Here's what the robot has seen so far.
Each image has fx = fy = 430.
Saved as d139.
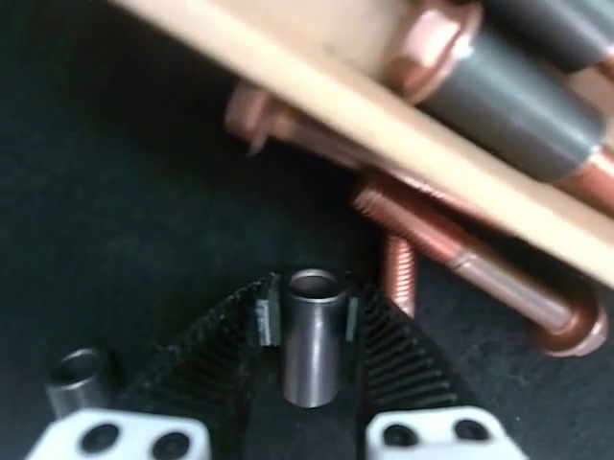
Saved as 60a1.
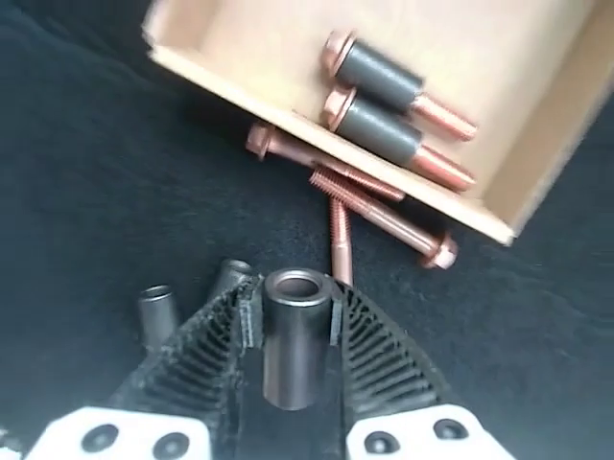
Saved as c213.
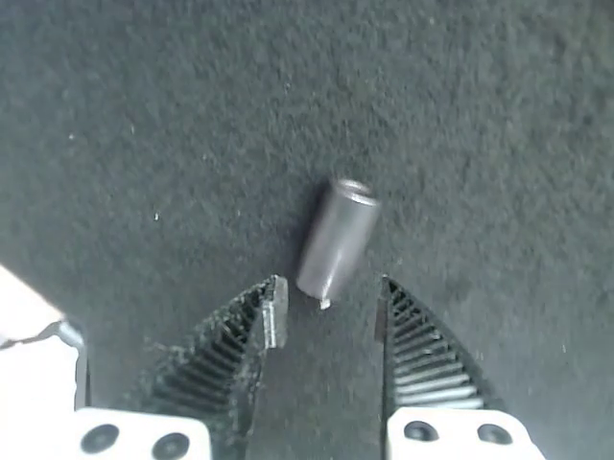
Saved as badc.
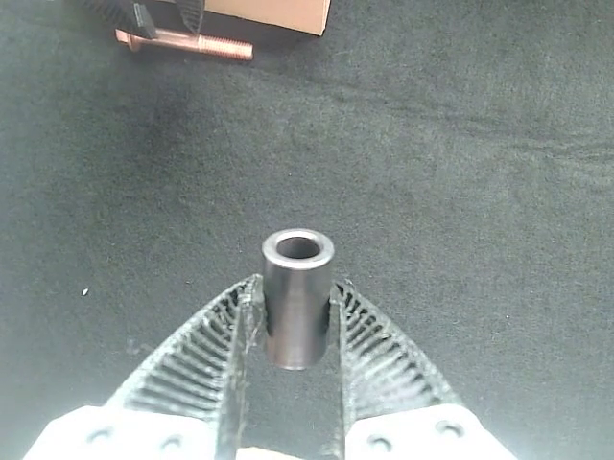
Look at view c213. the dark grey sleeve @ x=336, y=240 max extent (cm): 4.1
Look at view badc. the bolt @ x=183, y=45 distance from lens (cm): 26.1
